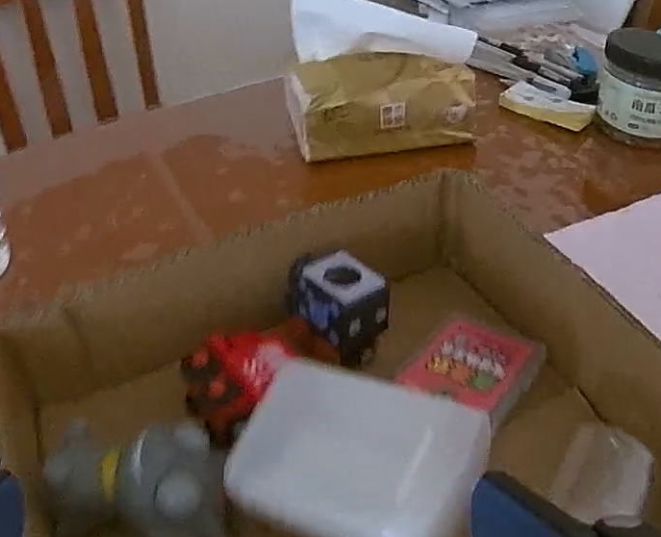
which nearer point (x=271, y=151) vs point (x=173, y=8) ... Point (x=271, y=151).
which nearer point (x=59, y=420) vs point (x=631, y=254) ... Point (x=59, y=420).
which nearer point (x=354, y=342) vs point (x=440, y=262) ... Point (x=354, y=342).
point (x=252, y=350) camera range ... 32.2 centimeters.
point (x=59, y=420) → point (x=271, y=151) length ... 28.4 centimeters.
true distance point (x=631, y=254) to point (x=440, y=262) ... 13.3 centimeters.
